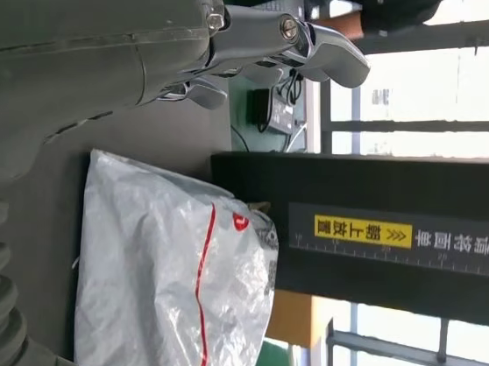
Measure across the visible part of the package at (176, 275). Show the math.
Physical size ≈ 16.9 cm
Edge pixels: (79, 268), (273, 283)
Size in pixels = √((273 − 79)² + (283 − 268)²) = 195 px
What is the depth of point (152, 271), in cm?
27.5
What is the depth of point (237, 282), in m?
0.33
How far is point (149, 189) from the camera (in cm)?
28.6
